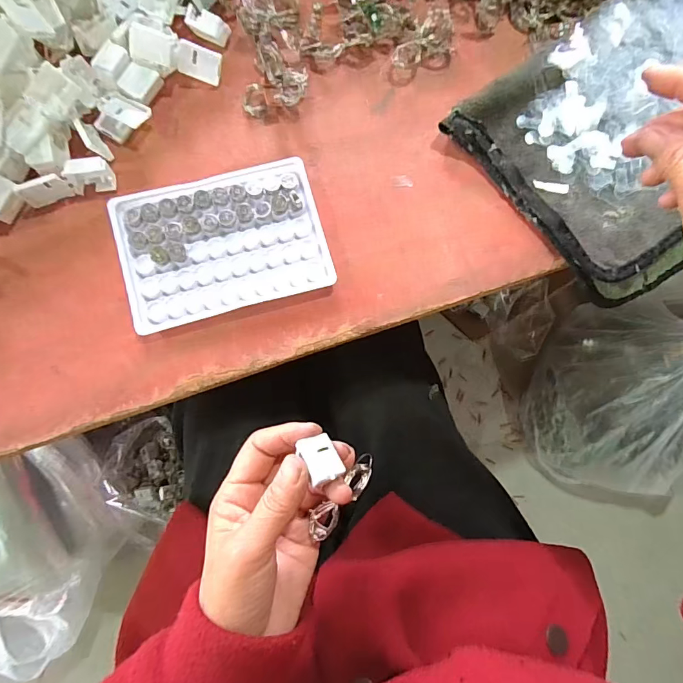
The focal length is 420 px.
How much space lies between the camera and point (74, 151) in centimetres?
30.4

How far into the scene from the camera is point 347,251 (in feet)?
0.94

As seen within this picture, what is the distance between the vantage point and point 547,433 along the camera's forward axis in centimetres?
73.3

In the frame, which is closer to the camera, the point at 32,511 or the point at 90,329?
the point at 90,329

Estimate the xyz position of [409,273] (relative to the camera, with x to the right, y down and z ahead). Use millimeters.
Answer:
(49, -46, 286)

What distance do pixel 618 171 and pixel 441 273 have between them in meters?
0.15

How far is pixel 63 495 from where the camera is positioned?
66.0 cm

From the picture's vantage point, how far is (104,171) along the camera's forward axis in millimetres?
294

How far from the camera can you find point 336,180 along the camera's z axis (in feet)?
0.99

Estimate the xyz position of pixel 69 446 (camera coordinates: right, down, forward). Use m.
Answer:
(-0.382, 0.152, 0.632)

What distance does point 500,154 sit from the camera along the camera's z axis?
0.954ft

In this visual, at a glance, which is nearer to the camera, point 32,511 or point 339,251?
point 339,251

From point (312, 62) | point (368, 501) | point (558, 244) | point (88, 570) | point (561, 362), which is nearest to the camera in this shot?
point (558, 244)

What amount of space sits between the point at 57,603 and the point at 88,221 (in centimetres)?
57.7

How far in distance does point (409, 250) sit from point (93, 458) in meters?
0.59

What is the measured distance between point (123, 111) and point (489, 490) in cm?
40.6

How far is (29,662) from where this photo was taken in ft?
1.89

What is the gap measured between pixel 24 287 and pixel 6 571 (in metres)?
0.54

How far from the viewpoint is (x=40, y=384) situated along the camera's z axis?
27.7cm

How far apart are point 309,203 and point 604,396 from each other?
1.967 ft

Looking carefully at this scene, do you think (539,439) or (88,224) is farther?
(539,439)

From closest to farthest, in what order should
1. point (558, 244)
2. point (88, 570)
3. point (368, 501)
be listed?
point (558, 244)
point (368, 501)
point (88, 570)

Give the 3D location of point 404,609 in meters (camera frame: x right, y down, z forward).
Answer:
(0.047, 0.194, 0.291)
